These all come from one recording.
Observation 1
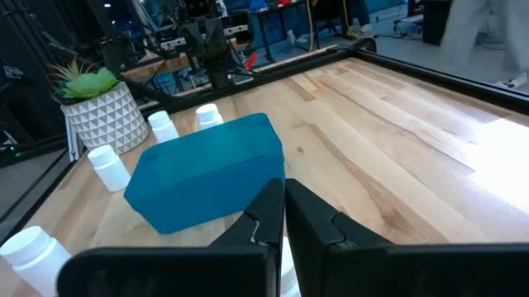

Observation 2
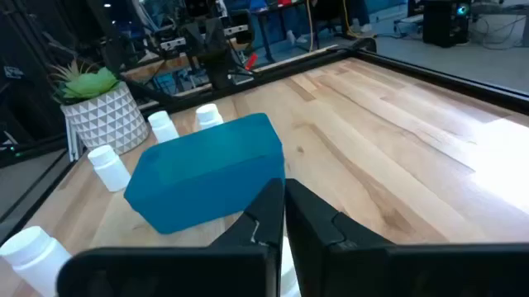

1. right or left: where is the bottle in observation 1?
left
